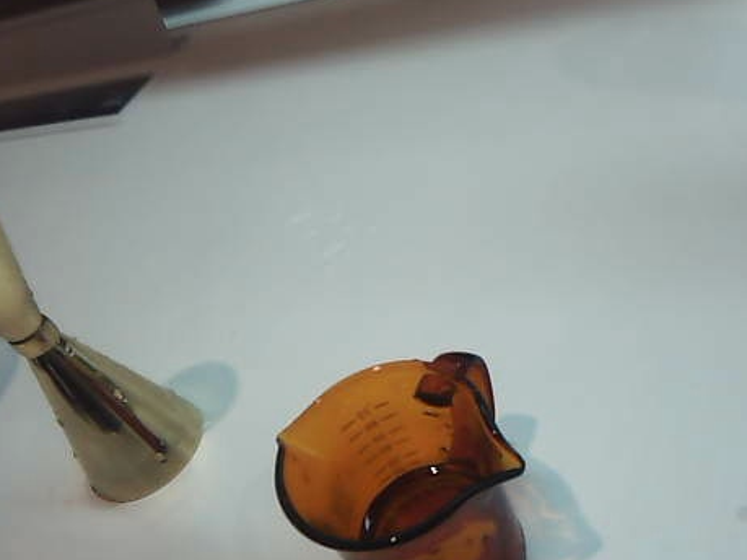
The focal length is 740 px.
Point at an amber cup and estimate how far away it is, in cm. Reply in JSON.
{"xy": [389, 466], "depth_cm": 23.0}
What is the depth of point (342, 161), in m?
0.42
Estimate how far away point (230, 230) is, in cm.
40.8
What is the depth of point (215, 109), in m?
0.52
